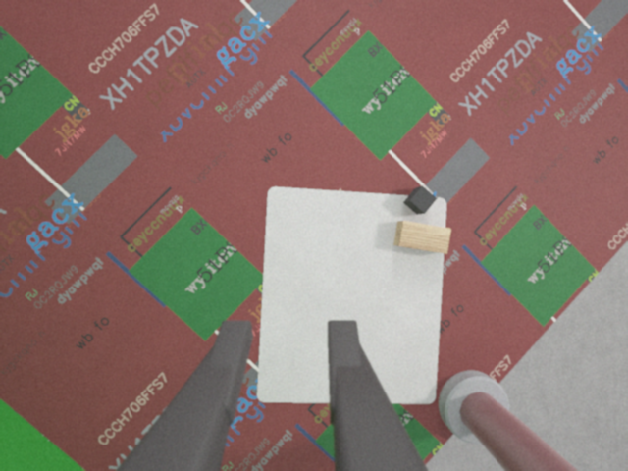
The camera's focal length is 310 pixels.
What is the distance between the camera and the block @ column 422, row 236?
Roughly 40.4 cm.
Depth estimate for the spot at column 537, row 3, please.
Roughly 43.7 cm.
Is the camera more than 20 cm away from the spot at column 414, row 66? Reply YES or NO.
YES.
